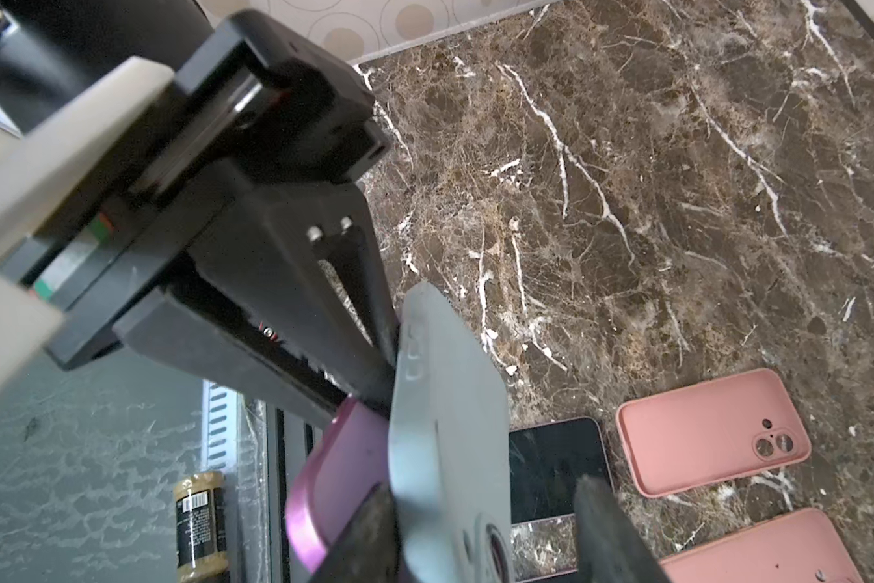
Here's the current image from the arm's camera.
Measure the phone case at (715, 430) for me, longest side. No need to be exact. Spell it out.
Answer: Fifteen centimetres.
